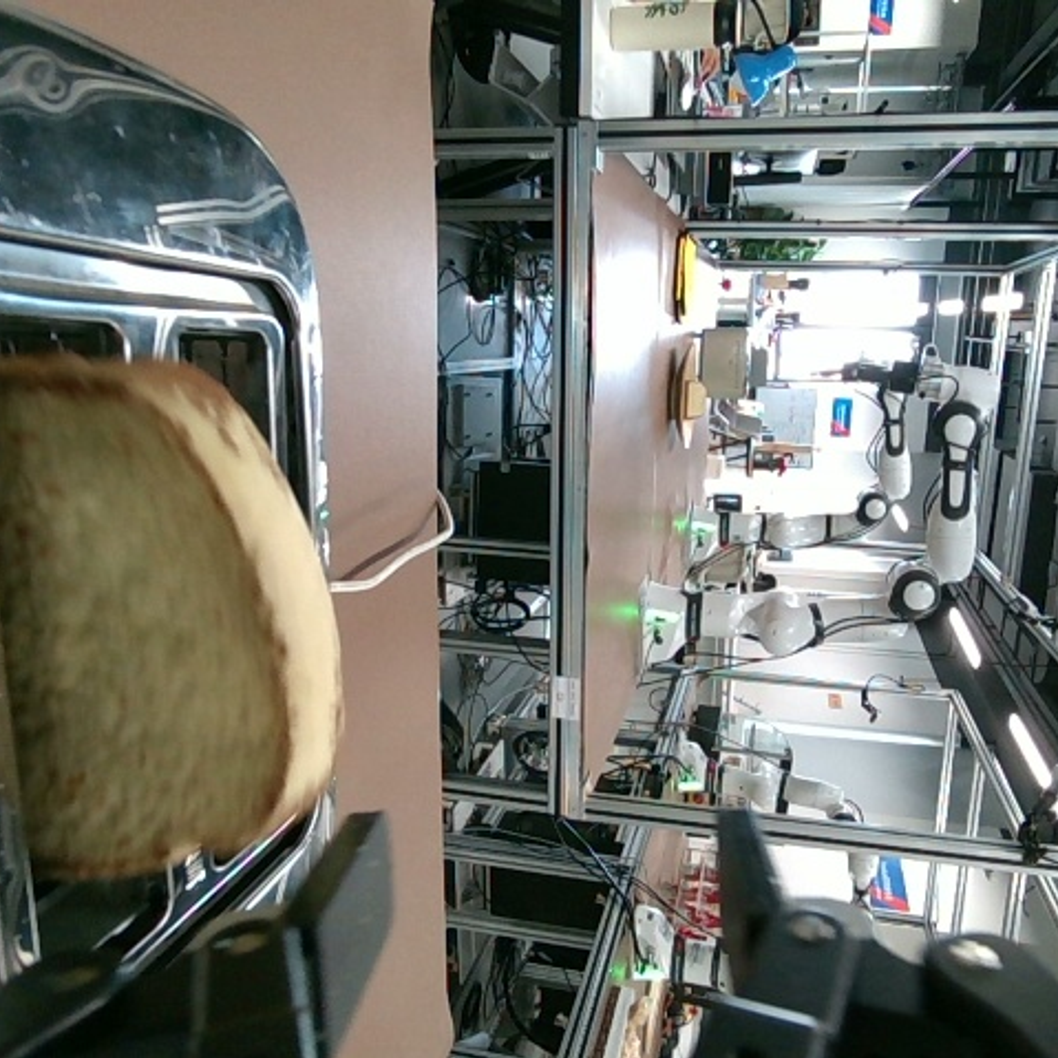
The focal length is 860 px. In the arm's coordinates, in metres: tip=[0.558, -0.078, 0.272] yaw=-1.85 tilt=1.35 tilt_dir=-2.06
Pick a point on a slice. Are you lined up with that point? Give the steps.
Slice: pixel (142, 619)
Spot straight below the gripper: (133, 784)
Gap right in the picture ≈ -0.011 m
Gap up in the picture ≈ 0.046 m
Picture right, in the arm's axes = (cos(yaw), sin(yaw)) = (cos(-1.85), sin(-1.85)) = (-0.276, -0.961)
Picture up, in the arm's axes = (-sin(yaw), cos(yaw)) = (0.961, -0.276)
Move = gap right × picture right + gap up × picture up = -0.011 × (-0.276, -0.961) + 0.046 × (0.961, -0.276) = (0.047, -0.002) m
Target = tip + move = (0.558, -0.078) + (0.047, -0.002) = (0.605, -0.080) m
Distance to move = √(0.047² + (-0.002)²) = 0.047 m
Lined up (within 0.02 m)? 0.047 ≥ 0.02, so no
